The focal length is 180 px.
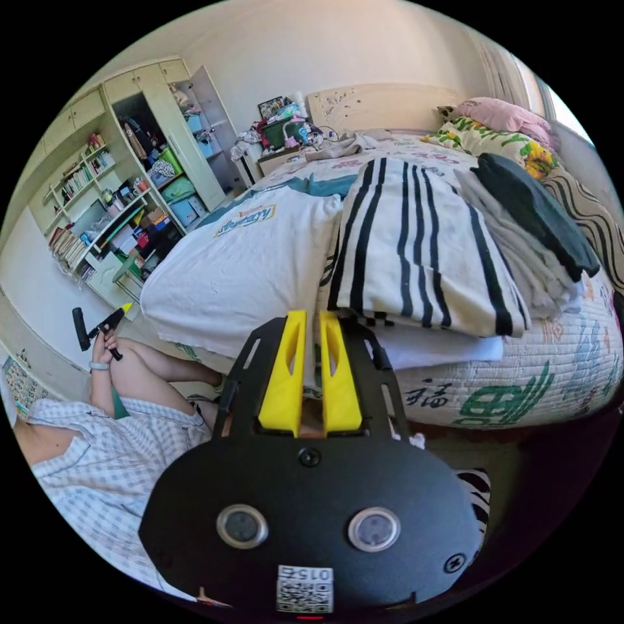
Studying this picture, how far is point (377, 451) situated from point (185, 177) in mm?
2823

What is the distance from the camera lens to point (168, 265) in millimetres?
451

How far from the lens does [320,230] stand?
0.321 metres

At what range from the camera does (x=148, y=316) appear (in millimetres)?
375

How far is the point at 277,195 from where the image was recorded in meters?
0.514

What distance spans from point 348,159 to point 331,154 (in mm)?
146

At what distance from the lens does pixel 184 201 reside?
1747 mm

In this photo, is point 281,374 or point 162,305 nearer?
point 281,374

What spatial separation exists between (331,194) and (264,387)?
1.558 feet

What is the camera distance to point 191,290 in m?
0.337

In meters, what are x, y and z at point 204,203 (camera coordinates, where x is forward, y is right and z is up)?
(1.917, -1.401, 1.485)

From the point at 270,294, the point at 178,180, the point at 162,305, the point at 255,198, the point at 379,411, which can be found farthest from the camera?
the point at 178,180

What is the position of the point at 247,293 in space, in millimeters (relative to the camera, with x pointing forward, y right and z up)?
(278, -98, 35)

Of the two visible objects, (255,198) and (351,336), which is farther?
(255,198)

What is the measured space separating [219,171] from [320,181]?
2723mm

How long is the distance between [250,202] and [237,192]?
258.4 cm

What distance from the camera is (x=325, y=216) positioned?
0.346m

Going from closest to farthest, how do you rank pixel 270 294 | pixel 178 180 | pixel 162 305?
pixel 270 294 → pixel 162 305 → pixel 178 180

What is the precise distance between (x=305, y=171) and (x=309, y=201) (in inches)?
16.35

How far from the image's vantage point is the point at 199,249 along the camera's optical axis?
452mm

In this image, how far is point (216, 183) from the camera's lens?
1974 millimetres

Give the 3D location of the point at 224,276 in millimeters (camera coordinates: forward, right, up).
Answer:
(324, -164, 75)

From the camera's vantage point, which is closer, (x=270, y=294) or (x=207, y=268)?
(x=270, y=294)
